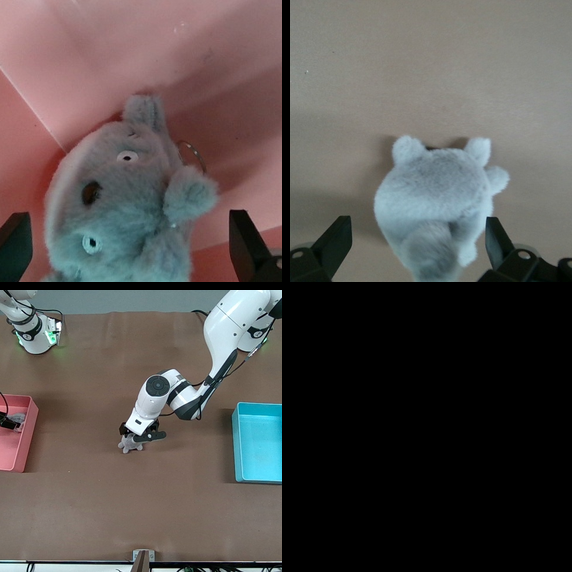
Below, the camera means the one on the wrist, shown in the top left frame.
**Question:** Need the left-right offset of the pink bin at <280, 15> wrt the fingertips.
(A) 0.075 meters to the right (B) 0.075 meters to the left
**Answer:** (A) 0.075 meters to the right

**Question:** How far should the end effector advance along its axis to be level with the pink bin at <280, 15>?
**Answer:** 0.015 meters

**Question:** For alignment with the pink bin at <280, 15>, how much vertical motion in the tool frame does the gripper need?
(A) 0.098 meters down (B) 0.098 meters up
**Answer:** (B) 0.098 meters up

